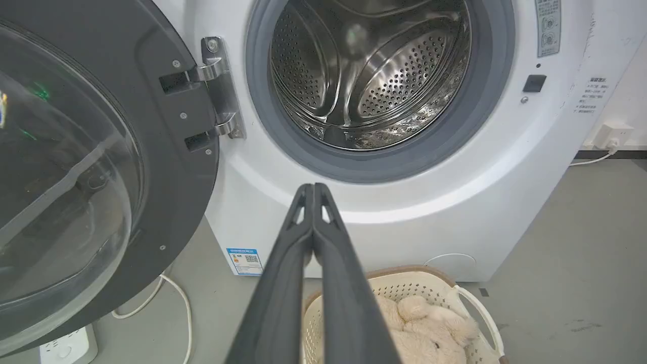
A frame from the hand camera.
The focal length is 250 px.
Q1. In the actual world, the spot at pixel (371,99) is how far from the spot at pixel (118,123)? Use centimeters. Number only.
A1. 58.0

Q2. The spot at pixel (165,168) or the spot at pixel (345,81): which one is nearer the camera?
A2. spot at pixel (165,168)

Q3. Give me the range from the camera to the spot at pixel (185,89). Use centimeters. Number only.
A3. 27.9

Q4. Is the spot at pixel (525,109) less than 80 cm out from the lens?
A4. Yes

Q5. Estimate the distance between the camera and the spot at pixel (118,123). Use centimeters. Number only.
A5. 24.9

